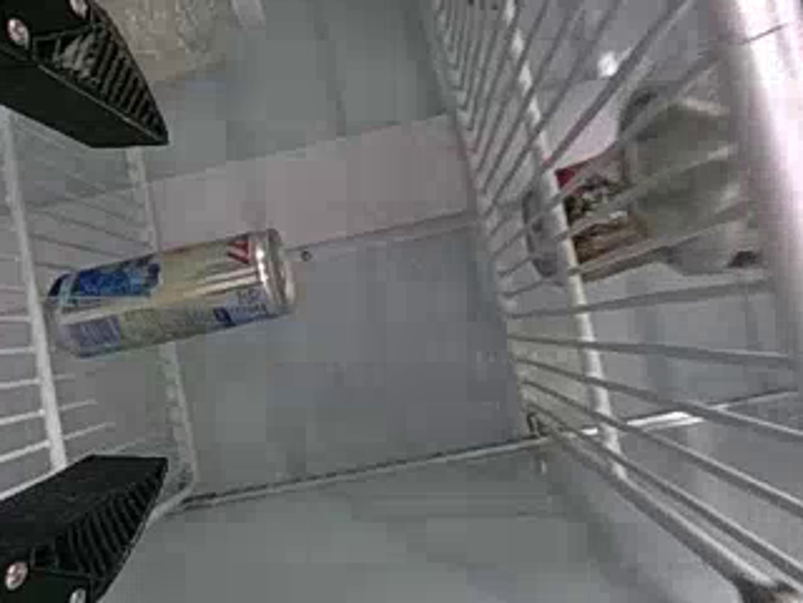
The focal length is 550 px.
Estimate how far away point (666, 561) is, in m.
0.201
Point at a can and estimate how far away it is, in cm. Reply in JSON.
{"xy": [189, 292], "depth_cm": 29.7}
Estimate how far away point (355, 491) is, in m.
0.387
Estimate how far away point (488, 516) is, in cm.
28.5
